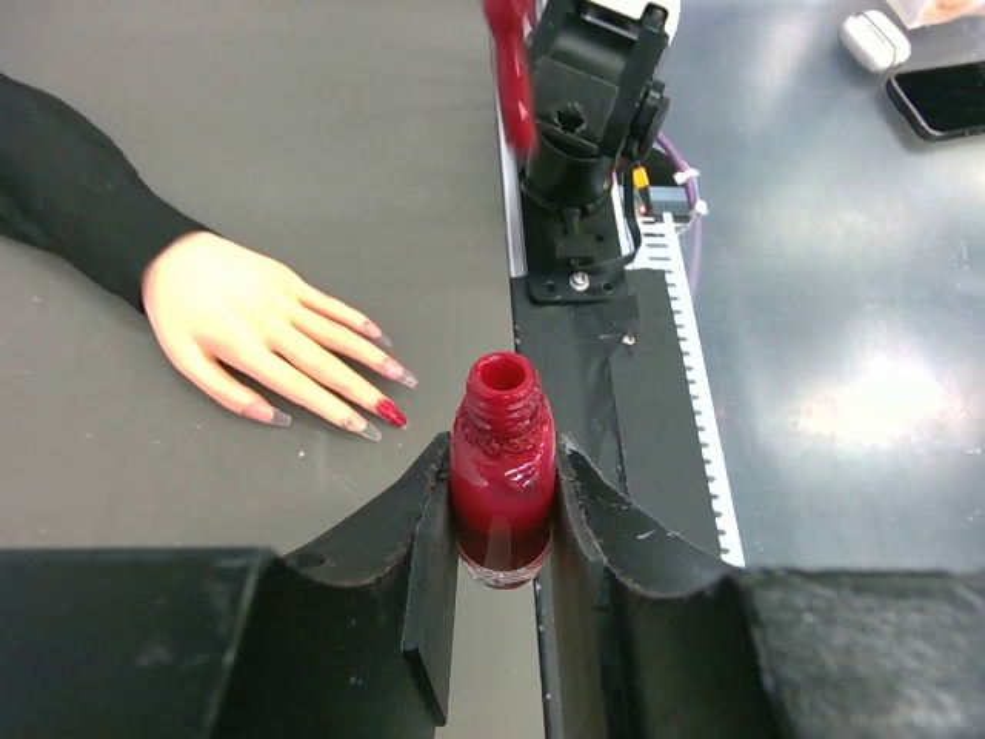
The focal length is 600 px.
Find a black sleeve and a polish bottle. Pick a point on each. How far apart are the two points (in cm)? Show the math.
Black sleeve: at (62, 170), depth ≈ 35.3 cm
Polish bottle: at (502, 493), depth ≈ 10.4 cm
Difference across the image ≈ 29.6 cm
Depth difference = 35.3 − 10.4 = 24.9 cm
Total distance = √(difference across the image² + depth difference²) = √(29.6² + 24.9²) = 38.7 cm
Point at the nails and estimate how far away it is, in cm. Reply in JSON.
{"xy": [390, 411], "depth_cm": 36.3}
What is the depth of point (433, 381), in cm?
38.6
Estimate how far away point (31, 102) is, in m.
0.372
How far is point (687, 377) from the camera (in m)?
0.405
